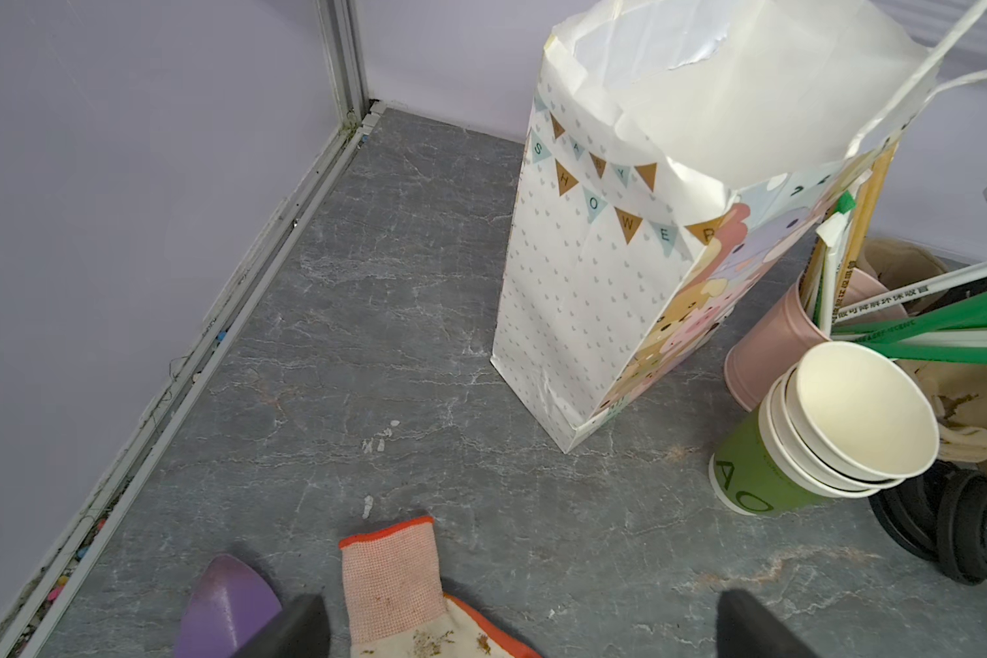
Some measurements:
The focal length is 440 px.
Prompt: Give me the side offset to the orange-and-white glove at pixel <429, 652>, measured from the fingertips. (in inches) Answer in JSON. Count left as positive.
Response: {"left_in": 2.1}

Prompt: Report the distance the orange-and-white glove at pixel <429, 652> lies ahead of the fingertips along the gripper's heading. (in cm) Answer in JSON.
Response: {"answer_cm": 12.0}

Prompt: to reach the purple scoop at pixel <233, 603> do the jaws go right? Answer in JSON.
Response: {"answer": false}

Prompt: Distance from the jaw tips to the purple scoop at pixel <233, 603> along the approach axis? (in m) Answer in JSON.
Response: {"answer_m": 0.138}

